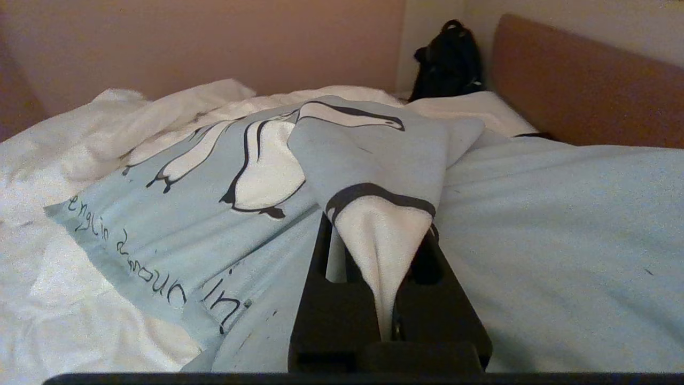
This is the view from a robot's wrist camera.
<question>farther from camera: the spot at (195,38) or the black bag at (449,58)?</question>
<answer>The spot at (195,38).</answer>
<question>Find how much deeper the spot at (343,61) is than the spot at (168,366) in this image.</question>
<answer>4.6 feet.</answer>
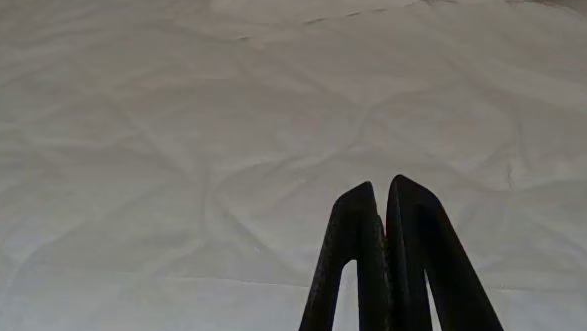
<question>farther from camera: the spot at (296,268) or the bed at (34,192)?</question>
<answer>The bed at (34,192).</answer>
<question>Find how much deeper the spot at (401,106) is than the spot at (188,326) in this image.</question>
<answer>0.7 feet.</answer>
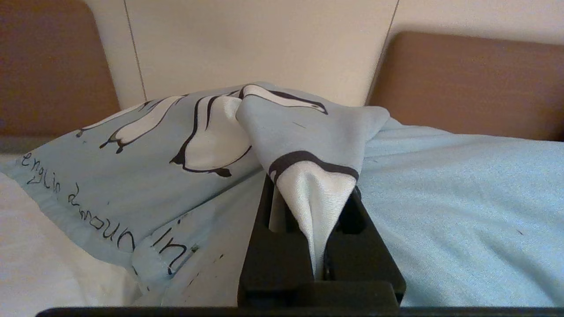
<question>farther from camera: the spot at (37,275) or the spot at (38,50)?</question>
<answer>The spot at (38,50).</answer>
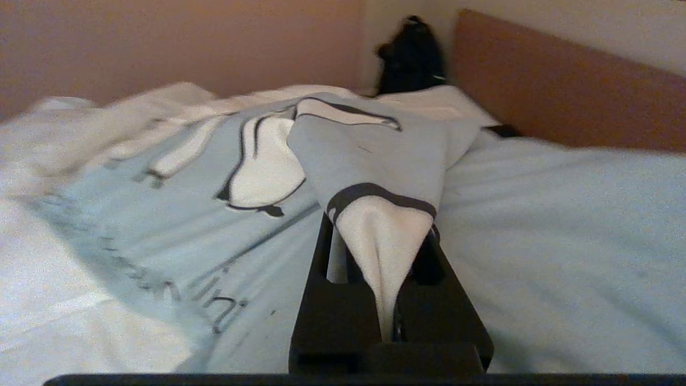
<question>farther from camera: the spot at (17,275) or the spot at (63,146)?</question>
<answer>The spot at (63,146).</answer>
